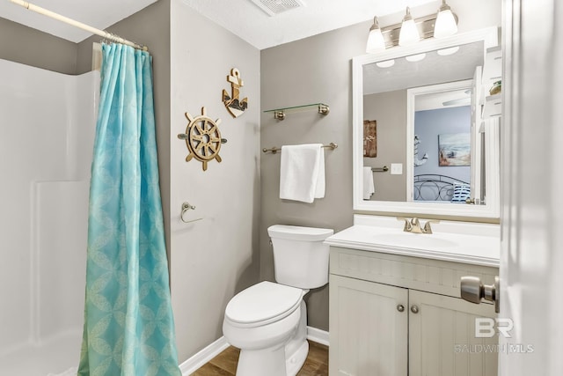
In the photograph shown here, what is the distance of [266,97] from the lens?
235 cm

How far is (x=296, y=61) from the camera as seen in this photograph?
7.24 ft

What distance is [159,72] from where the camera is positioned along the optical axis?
1720 millimetres

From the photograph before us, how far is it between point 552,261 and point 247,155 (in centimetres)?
208

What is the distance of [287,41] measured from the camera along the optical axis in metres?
2.22

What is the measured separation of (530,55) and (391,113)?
1561 mm

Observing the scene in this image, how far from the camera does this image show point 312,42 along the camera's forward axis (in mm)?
2127

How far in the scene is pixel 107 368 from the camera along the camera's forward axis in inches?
62.6

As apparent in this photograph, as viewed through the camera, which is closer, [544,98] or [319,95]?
[544,98]

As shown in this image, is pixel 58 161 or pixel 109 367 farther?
pixel 58 161

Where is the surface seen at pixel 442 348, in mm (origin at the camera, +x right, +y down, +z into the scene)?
(714, 712, 1310)

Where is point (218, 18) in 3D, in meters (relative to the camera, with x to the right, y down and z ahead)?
(-0.41, -1.10, 1.92)

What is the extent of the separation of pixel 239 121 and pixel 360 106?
34.1 inches

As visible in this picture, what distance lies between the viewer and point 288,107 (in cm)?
220

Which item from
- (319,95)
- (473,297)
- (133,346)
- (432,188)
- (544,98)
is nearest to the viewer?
(544,98)

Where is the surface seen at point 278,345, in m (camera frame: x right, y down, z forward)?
(-0.02, 0.85, 1.59)

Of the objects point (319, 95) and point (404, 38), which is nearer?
point (404, 38)

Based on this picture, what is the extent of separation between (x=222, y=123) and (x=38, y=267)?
154 centimetres

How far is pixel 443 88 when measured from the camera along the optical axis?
5.70ft

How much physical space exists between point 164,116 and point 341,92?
116 centimetres

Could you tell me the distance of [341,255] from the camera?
1562mm

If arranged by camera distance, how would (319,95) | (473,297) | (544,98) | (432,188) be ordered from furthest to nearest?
(319,95) > (432,188) > (473,297) > (544,98)

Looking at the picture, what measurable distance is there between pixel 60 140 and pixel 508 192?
2.54m
